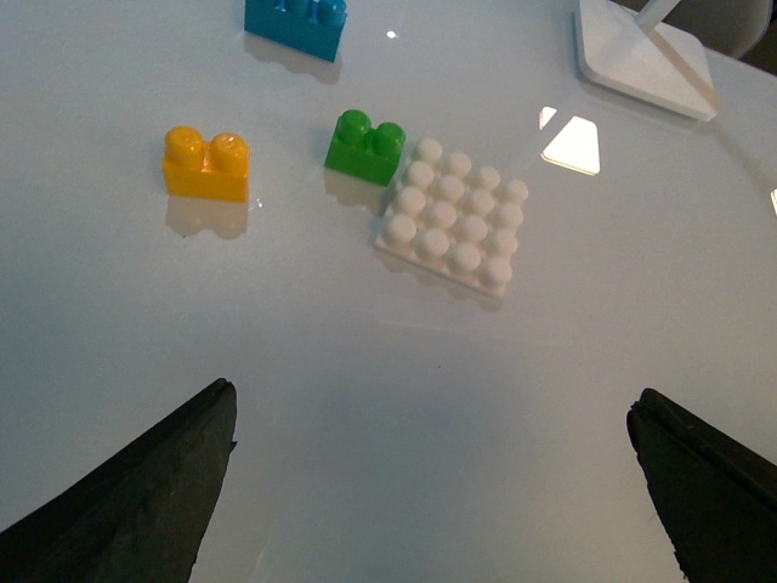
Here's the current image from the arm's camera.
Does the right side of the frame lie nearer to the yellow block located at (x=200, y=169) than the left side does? No.
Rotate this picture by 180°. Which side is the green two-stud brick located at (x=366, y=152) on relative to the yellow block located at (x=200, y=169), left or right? Left.
